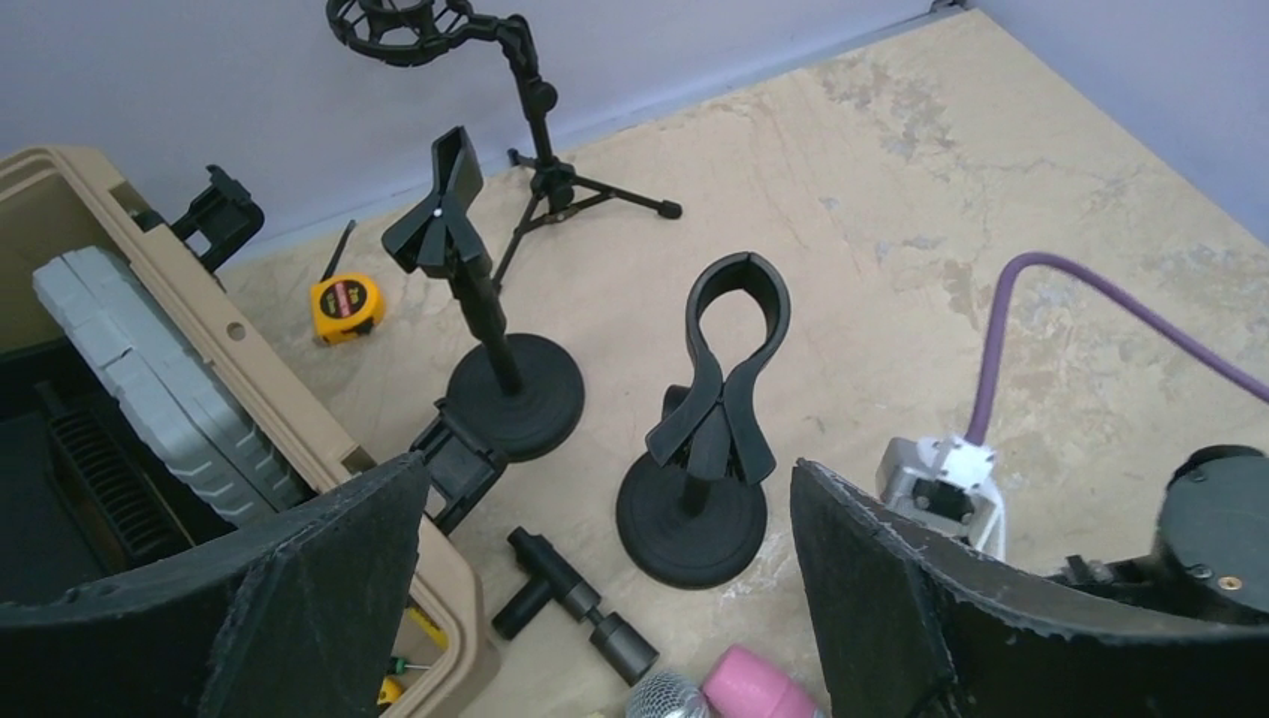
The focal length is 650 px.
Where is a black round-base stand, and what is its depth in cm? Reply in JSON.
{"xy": [689, 522], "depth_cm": 45.7}
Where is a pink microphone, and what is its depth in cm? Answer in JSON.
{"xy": [751, 688], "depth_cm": 38.2}
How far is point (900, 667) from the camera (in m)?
0.087
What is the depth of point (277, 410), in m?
0.327
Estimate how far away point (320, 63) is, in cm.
50.8
